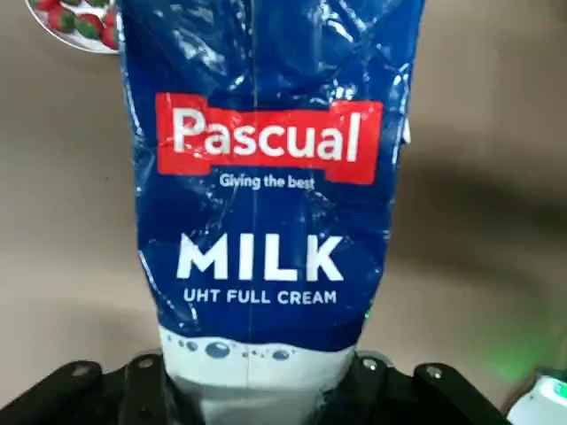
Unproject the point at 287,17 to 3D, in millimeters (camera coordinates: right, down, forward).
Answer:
(0, -40, 67)

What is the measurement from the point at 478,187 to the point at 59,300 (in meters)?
0.645

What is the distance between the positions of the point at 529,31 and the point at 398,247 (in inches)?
18.58

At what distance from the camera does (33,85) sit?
44.8 centimetres

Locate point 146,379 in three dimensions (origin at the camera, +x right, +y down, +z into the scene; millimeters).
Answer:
(-39, 46, 96)

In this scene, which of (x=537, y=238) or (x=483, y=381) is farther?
(x=537, y=238)

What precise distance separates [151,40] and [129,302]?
448 mm

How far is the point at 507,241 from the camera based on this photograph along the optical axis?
0.573 m

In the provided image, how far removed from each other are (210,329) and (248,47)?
0.063 m

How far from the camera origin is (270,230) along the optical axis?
0.077m

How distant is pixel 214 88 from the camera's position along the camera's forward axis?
7.0cm

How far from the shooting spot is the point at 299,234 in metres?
0.078

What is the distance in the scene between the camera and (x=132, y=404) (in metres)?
0.079

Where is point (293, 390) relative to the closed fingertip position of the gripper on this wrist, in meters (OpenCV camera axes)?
(0.010, -0.006, -0.068)

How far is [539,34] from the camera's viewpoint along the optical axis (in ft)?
2.032

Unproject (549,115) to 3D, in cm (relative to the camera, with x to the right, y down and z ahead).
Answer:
(47.4, -18.3, 61.0)

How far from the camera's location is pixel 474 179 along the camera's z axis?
0.569 meters

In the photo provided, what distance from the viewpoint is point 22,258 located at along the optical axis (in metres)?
0.431

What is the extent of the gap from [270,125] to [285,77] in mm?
10

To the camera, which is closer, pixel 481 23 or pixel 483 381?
pixel 483 381

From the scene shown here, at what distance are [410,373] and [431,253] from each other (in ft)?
0.611

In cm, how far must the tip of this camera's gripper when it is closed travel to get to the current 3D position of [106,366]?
38.7

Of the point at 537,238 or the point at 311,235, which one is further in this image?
the point at 537,238

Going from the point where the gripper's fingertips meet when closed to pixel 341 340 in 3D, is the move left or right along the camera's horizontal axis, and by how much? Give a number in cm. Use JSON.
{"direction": "right", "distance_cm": 2.2}

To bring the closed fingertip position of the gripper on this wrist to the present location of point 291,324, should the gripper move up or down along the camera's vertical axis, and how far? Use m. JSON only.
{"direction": "up", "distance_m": 0.025}

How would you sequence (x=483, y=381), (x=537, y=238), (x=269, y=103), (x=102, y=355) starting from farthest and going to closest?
(x=537, y=238) > (x=483, y=381) > (x=102, y=355) > (x=269, y=103)

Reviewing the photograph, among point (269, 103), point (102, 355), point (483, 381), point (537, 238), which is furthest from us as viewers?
point (537, 238)
